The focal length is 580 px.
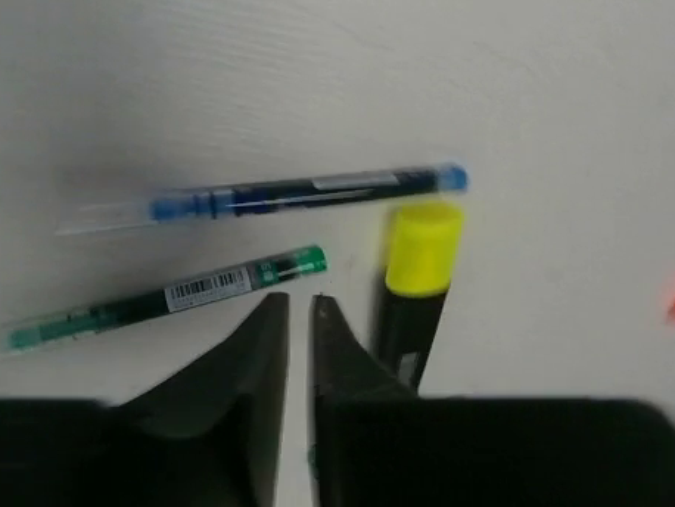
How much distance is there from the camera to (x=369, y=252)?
0.752ft

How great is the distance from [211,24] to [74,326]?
114mm

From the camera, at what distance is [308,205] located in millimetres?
201

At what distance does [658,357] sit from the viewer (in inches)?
13.43

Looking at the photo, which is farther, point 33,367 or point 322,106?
point 33,367

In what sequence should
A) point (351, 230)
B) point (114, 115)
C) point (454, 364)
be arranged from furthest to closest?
point (454, 364), point (351, 230), point (114, 115)

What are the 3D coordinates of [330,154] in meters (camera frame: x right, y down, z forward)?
(-0.002, -0.034, 0.199)

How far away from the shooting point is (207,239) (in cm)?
20.3

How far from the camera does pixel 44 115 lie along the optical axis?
0.163 metres

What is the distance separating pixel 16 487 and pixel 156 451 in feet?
0.068

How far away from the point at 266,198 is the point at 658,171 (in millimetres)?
174

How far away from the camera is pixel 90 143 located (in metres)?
0.172

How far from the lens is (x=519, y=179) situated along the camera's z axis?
0.232m

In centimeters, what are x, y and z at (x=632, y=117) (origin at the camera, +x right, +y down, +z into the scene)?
(11.8, -5.4, 23.1)

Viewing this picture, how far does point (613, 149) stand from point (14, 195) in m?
0.223

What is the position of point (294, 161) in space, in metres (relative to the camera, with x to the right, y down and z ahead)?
(-0.015, -0.031, 0.196)

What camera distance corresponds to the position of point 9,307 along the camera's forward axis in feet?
0.638

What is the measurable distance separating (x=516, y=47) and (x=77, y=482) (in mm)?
193

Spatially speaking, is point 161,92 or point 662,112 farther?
point 662,112

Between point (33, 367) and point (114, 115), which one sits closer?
point (114, 115)

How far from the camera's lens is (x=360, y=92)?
0.621 ft

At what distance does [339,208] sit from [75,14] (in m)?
0.106

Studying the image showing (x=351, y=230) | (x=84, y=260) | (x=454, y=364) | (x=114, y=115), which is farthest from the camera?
(x=454, y=364)
